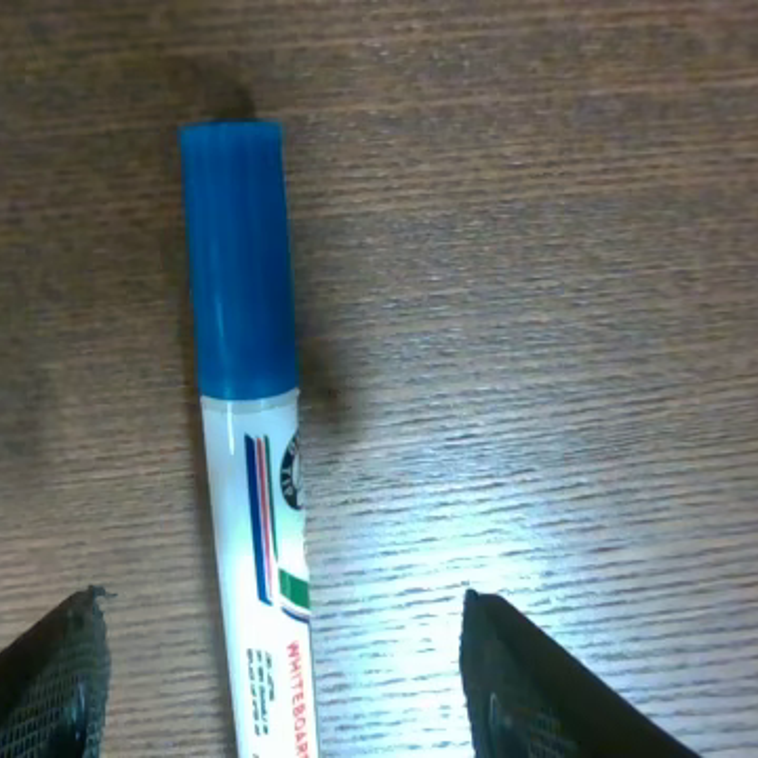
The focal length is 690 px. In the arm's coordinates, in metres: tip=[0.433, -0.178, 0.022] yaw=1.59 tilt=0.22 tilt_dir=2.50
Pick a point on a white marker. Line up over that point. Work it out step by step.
White marker: pixel (232, 148)
Going straight down, the gripper lands at: (275, 572)
Gap right in the picture ≈ -0.005 m
Gap up in the picture ≈ 0.064 m
Picture right, in the arm's axes = (cos(yaw), sin(yaw)) = (cos(1.59), sin(1.59)) = (-0.019, 1.000)
Picture up, in the arm's axes = (-sin(yaw), cos(yaw)) = (-1.000, -0.019)
Move = gap right × picture right + gap up × picture up = -0.005 × (-0.019, 1.000) + 0.064 × (-1.000, -0.019) = (-0.064, -0.006) m
New position = tip + move = (0.433, -0.178) + (-0.064, -0.006) = (0.369, -0.184) m
Distance to move = √((-0.064)² + (-0.006)²) = 0.064 m
Lined up already (within 0.02 m)? 0.064 ≥ 0.02, so no
